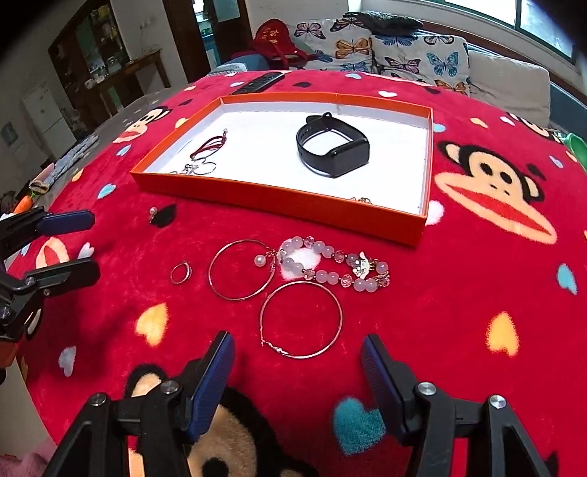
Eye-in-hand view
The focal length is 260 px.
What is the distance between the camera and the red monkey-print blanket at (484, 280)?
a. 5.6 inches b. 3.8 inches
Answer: a.
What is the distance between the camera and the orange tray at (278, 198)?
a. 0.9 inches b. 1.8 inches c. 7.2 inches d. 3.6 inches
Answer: c.
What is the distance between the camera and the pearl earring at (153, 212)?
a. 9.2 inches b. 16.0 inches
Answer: a.
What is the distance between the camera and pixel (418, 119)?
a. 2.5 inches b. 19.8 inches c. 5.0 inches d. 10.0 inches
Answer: d.
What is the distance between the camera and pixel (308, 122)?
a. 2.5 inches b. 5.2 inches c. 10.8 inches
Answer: c.
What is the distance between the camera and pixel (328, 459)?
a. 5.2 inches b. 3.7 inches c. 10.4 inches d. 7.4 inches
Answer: b.
